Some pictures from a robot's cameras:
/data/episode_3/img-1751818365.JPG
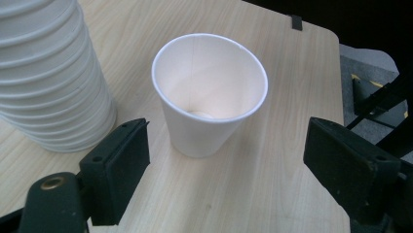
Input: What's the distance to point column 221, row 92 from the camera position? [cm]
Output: 22.4 centimetres
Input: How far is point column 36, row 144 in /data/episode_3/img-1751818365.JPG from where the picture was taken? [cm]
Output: 22.0 centimetres
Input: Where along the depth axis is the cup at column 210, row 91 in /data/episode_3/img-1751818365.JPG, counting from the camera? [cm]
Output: 23.1 centimetres
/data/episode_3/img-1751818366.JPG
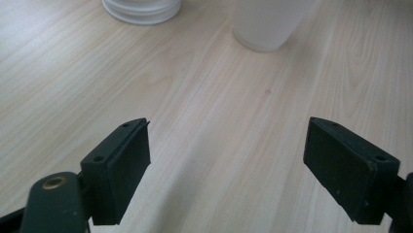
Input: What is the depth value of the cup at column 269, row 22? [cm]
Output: 19.3 centimetres
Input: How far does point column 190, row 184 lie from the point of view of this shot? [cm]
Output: 15.7 centimetres
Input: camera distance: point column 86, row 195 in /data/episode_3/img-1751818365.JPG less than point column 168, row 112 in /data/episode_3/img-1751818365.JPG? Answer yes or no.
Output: Yes
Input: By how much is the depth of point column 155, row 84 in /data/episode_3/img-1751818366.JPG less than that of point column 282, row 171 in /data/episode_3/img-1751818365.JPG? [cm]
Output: 5.1 centimetres
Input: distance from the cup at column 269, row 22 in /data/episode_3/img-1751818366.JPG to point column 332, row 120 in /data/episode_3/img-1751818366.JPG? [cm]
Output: 11.0 centimetres
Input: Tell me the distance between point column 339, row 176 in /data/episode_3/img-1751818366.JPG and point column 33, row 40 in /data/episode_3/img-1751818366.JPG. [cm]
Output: 26.4 centimetres
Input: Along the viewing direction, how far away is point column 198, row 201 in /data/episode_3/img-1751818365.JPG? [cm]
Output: 21.5 centimetres
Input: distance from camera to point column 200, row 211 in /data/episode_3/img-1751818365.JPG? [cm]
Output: 21.0 centimetres
